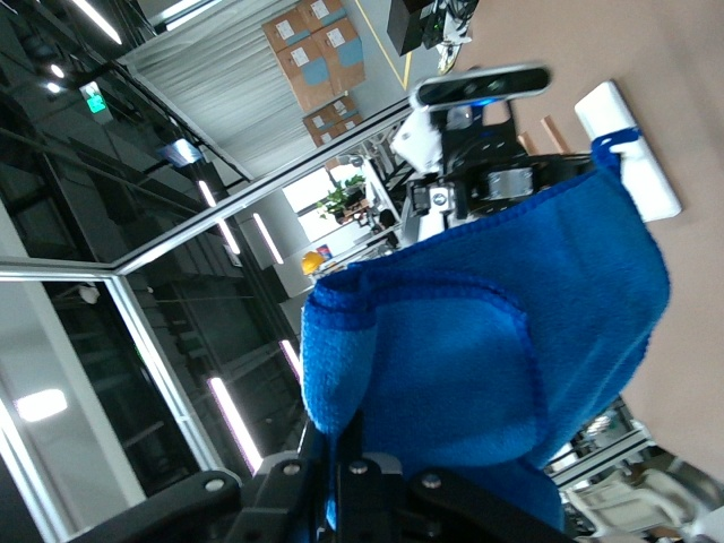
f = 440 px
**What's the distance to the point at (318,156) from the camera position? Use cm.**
~129 cm

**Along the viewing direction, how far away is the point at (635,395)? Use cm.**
~102 cm

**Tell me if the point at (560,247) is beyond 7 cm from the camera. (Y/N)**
Y

